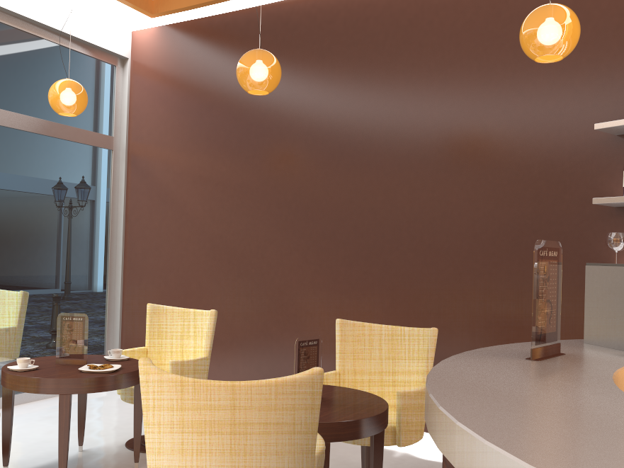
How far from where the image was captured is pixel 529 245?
14.3ft

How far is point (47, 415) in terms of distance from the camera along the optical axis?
5319mm

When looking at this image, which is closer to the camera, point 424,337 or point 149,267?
point 424,337

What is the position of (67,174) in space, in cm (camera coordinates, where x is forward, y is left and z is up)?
(615, 240, 58)

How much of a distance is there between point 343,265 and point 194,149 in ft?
6.74

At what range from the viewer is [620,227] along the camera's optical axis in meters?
3.88

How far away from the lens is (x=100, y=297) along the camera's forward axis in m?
6.53

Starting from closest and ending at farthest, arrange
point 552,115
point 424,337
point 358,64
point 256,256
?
point 424,337 → point 552,115 → point 358,64 → point 256,256

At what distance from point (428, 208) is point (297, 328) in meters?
1.63

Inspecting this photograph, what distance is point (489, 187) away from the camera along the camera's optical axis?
4583 mm

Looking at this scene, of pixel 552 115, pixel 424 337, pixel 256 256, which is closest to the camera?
pixel 424 337

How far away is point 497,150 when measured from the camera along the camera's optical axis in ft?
14.9

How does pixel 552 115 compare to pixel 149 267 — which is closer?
pixel 552 115

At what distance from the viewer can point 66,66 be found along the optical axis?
6133mm

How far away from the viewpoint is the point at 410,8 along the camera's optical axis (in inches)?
201

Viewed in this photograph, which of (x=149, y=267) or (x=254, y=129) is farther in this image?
(x=149, y=267)

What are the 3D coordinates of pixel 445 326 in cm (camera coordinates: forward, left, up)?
(477, -102, -71)

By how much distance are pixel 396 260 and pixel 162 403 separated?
10.2 ft

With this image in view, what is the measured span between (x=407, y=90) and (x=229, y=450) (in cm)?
364

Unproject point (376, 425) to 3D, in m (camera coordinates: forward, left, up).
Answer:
(3.01, -0.31, -0.92)

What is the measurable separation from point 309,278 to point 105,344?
2520 mm

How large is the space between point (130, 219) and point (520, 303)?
13.6 feet

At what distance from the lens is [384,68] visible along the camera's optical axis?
5.24 meters
